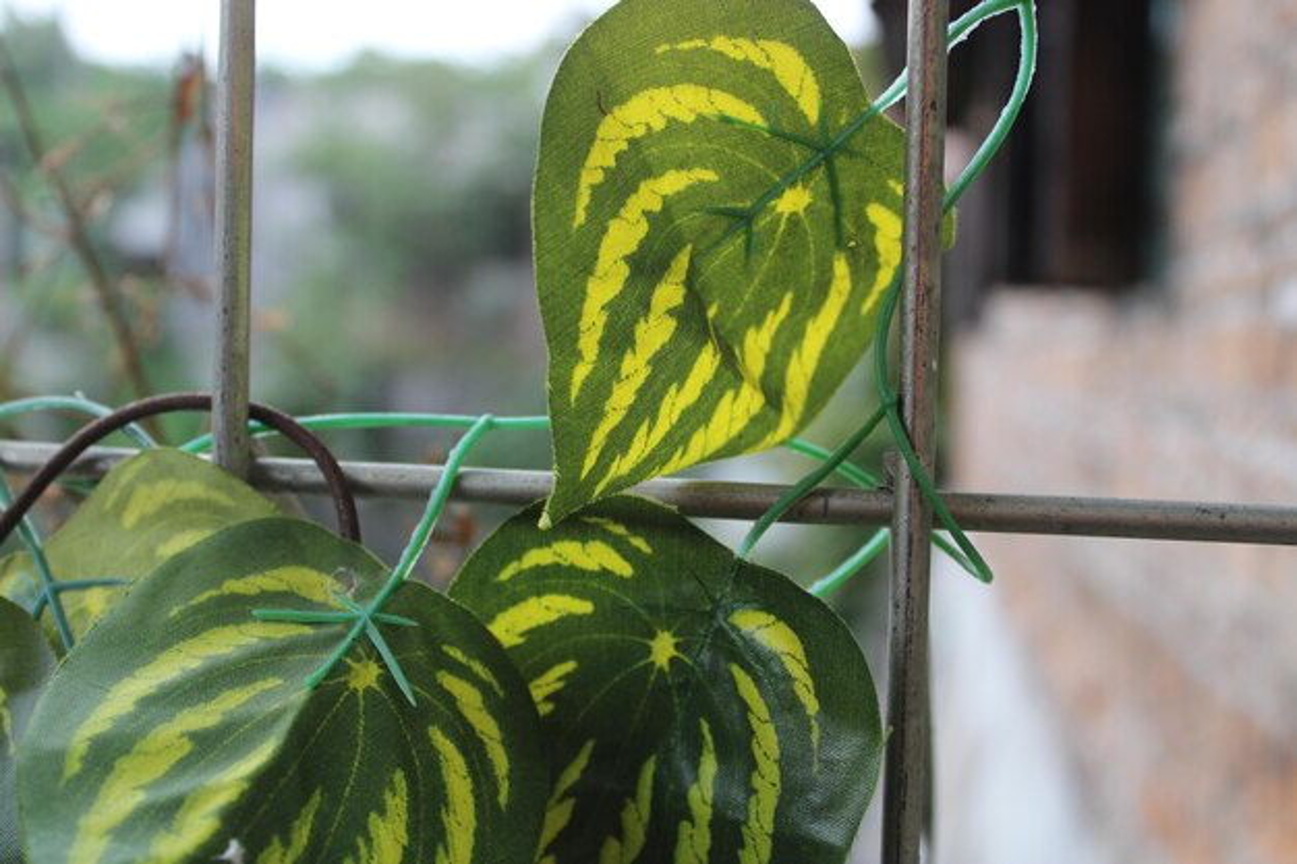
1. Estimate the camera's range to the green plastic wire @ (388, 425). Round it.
35 cm
